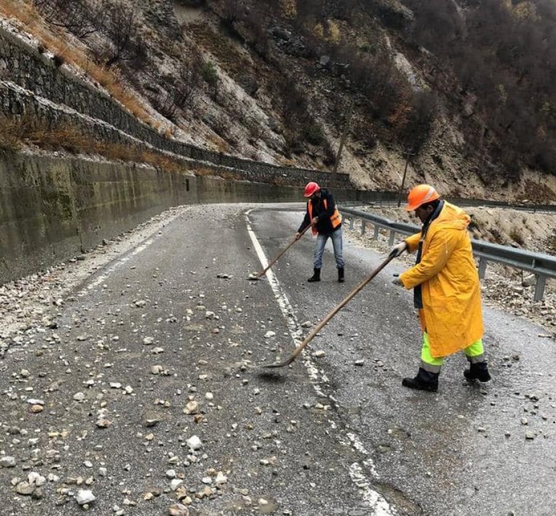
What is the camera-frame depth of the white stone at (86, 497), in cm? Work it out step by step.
Edge pixels: (75, 497), (95, 497)
Physical span parallel to the image plane ~ 12.0 cm
Span in pixels = 95 - 75 = 20 px
Focal length ~ 430 px
Distance = focal length * physical span / span in pixels = 430 * 12.0 / 20 = 258.0 cm
